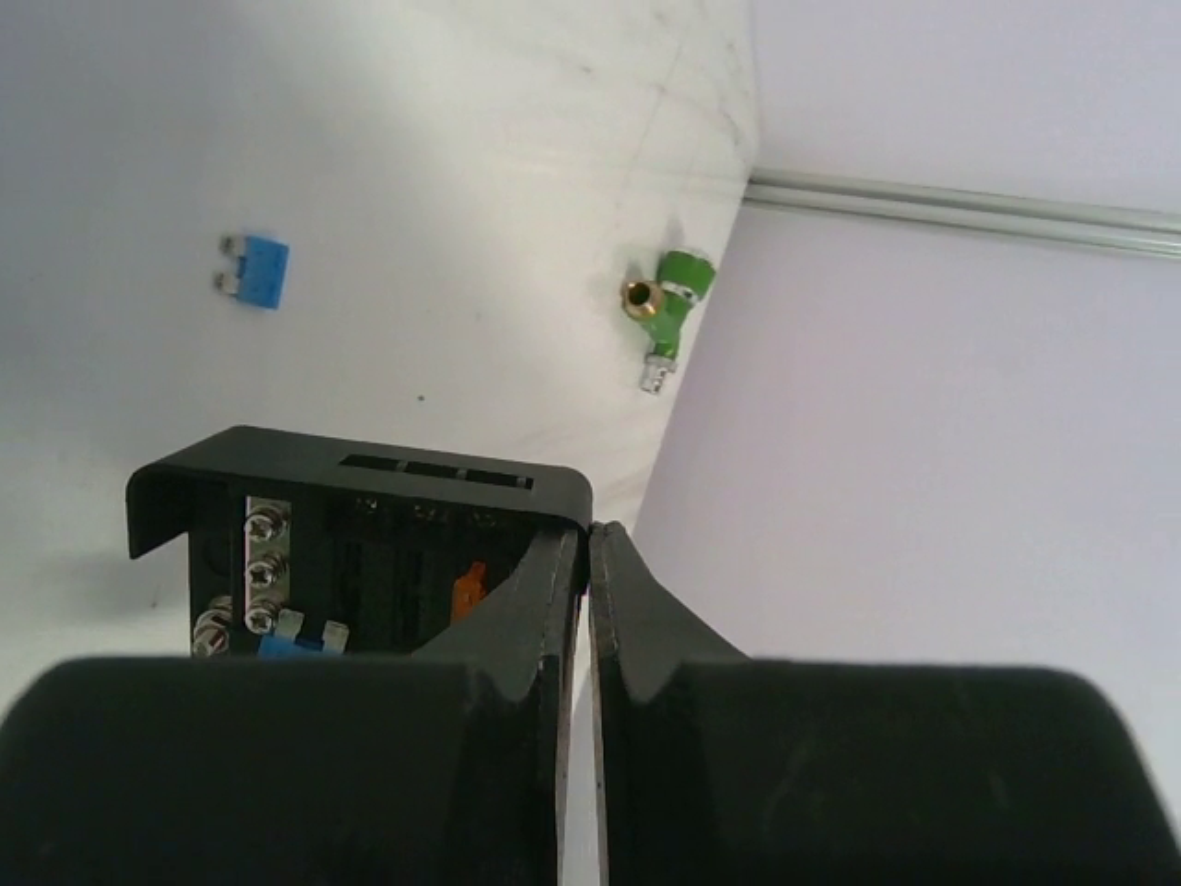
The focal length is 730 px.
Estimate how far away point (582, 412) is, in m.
0.455
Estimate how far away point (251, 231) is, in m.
0.199
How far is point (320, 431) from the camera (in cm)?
24.4
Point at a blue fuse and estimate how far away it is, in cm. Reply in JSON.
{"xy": [261, 259], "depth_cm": 20.1}
